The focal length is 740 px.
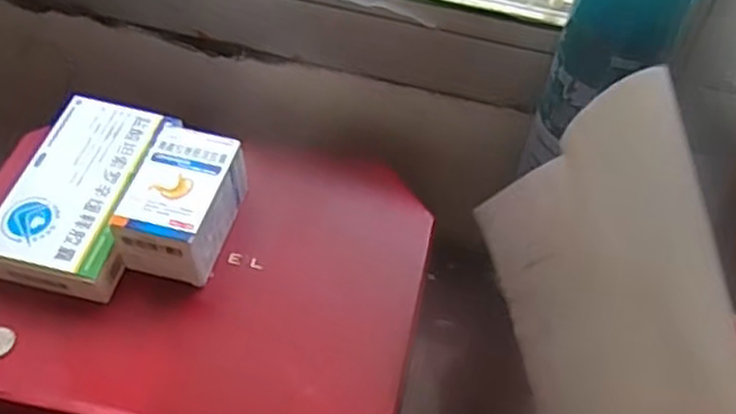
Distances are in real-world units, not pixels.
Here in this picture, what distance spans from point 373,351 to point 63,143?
9.66 inches

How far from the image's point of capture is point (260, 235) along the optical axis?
0.496 m

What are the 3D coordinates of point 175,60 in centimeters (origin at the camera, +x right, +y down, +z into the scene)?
(-15.1, -11.5, 58.1)

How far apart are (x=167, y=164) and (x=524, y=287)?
0.241 metres

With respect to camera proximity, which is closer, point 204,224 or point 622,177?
point 622,177

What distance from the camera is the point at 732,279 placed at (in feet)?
1.813

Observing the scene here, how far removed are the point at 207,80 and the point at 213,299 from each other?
196 mm

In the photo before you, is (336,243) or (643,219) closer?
(643,219)

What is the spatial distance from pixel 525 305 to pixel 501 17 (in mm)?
191

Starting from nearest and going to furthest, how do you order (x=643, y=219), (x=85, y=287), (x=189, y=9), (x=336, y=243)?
(x=643, y=219) → (x=85, y=287) → (x=336, y=243) → (x=189, y=9)

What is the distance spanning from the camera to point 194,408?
16.95 inches

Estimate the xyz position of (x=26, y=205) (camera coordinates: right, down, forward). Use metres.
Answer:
(-0.206, -0.002, 0.457)

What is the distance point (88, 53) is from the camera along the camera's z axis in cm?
59.7

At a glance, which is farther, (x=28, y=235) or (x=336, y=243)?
(x=336, y=243)

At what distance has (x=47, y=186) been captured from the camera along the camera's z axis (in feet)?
1.540

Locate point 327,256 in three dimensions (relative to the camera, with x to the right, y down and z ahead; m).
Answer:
(-0.026, 0.032, 0.486)

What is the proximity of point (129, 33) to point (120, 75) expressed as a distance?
0.035m

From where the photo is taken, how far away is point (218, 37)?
563 mm

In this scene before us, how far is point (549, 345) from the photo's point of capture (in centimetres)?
46.6

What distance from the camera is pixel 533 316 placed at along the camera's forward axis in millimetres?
478

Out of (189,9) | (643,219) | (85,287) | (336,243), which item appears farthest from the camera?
(189,9)

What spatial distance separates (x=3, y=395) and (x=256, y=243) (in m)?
0.166

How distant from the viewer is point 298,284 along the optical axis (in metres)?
0.475
